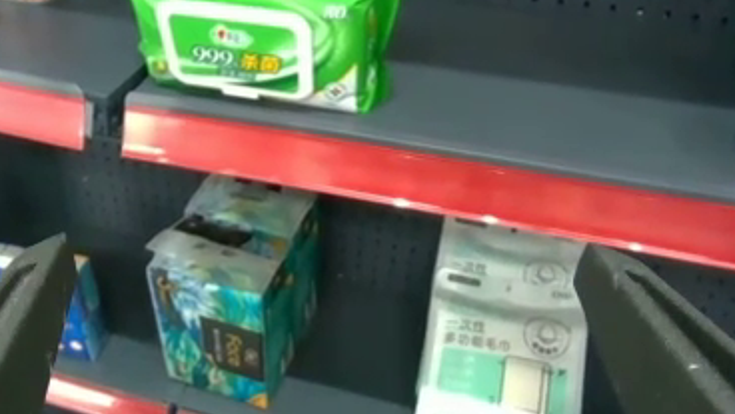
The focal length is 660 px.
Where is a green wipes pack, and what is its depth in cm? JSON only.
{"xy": [266, 19], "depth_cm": 43.9}
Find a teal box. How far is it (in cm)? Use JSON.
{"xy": [234, 259], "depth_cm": 66.4}
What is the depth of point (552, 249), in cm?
79.2
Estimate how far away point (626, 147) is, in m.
0.46
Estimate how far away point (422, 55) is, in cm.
57.3
